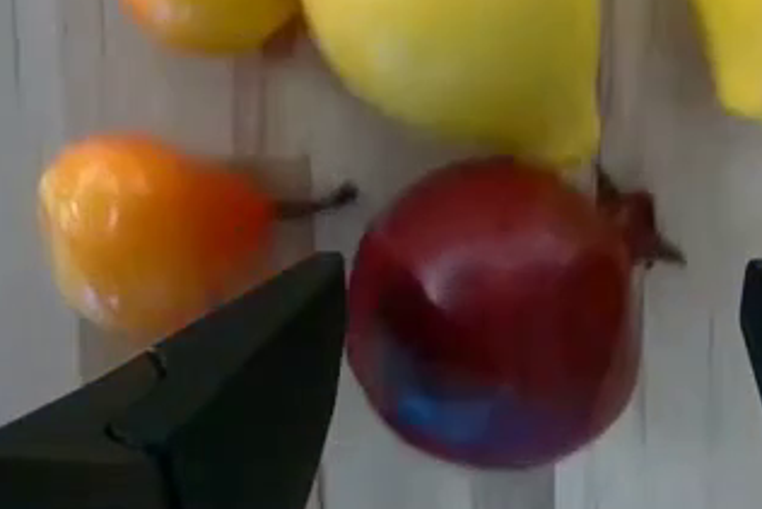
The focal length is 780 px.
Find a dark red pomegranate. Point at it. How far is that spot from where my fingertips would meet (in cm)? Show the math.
Where the fingertips would meet: at (552, 307), depth ≈ 11.0 cm
Dark red pomegranate: at (493, 331), depth ≈ 10.5 cm
Forward = object depth − fingertip depth = 10.5 − 11.0 = -0.5 cm
Right of the fingertips ≈ -0.8 cm
Down from the fingertips ≈ 0.2 cm
Distance = √(forward² + right² + down²) = √((-0.5)² + (-0.8)² + 0.2²) = 1.0 cm
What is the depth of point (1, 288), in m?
0.141
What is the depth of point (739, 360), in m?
0.152
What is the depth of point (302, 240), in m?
0.144
